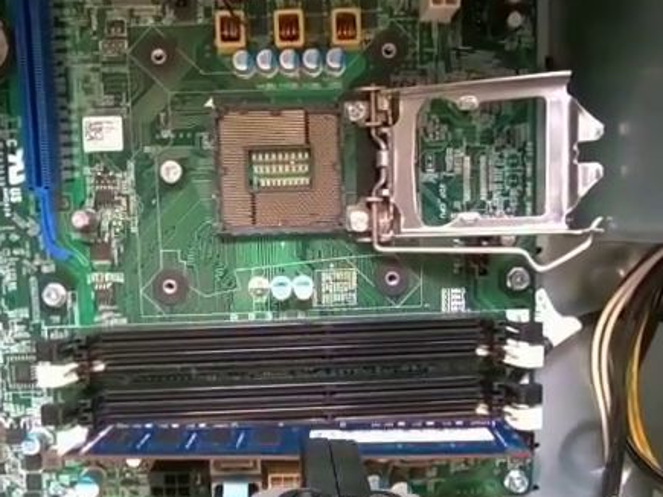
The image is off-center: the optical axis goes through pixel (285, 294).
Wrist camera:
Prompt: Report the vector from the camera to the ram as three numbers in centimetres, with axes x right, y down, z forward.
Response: -2.9, 4.6, 19.1

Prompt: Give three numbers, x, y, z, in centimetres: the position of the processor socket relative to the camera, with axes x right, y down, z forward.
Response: -0.3, -4.1, 19.8

